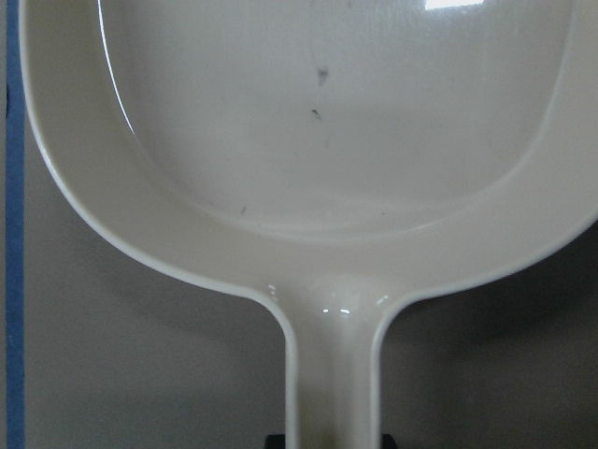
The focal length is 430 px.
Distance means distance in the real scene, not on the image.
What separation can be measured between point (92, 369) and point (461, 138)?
20.3 cm

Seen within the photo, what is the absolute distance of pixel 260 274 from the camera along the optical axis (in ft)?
0.524

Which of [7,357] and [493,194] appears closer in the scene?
[493,194]

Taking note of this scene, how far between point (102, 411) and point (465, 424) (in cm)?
17.4

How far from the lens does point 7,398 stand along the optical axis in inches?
8.63

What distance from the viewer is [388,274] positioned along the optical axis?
0.514ft

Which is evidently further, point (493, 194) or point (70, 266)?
point (70, 266)

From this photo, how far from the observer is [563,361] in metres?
0.191

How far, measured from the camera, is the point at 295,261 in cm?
16.9

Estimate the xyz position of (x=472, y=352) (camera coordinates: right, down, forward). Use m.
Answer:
(0.078, 0.056, 0.195)

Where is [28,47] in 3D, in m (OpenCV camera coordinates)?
(-0.107, -0.071, 0.170)

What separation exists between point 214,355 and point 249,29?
14.9 cm

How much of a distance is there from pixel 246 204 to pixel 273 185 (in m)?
0.015

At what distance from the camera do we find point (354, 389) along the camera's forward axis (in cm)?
14.1

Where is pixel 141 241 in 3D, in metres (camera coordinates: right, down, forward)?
(-0.058, 0.005, 0.159)

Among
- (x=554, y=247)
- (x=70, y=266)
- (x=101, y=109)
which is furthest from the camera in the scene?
(x=70, y=266)

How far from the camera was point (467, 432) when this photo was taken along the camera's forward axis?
7.73 inches

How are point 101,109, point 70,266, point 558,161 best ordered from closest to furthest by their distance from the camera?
1. point 558,161
2. point 101,109
3. point 70,266

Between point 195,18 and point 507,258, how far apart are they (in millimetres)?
160

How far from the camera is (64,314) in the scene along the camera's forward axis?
0.214 meters

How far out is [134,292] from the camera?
21.0 centimetres

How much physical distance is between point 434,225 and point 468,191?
21mm

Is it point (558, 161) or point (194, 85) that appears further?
point (194, 85)
